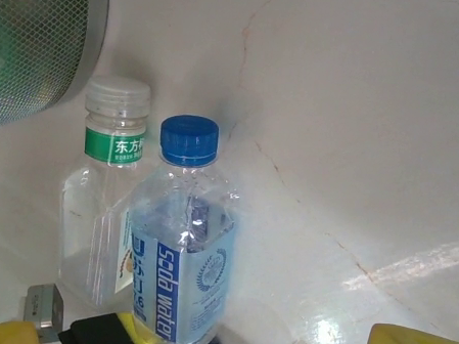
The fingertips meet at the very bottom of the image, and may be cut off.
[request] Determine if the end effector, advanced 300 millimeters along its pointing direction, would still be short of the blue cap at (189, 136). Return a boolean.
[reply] False
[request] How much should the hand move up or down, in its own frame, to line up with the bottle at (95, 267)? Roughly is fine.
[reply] The TCP, moving up or down in the gripper frame to center on the bottle at (95, 267), needs to go 97 millimeters down.
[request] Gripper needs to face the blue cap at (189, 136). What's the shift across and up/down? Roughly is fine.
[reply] Roughly 7 millimeters to the left and 6 millimeters up.
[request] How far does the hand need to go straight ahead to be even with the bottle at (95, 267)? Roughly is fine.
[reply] The bottle at (95, 267): 159 millimeters.
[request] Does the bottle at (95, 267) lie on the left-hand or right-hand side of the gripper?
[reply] It's left for the bottle at (95, 267).
